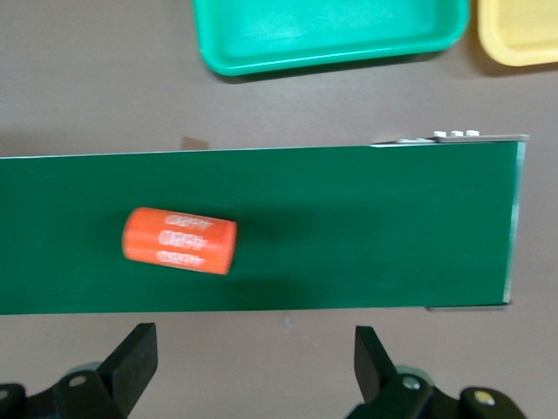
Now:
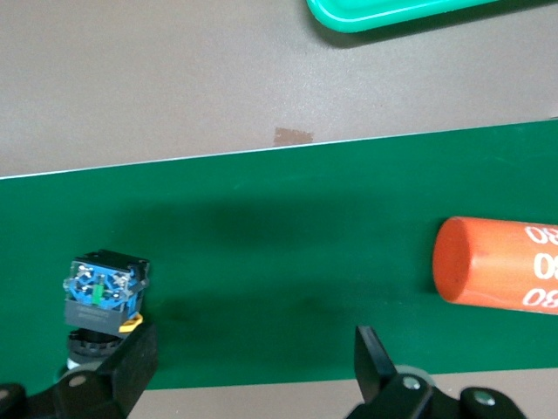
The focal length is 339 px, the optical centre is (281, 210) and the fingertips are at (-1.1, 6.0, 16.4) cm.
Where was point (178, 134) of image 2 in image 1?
[112, 136]
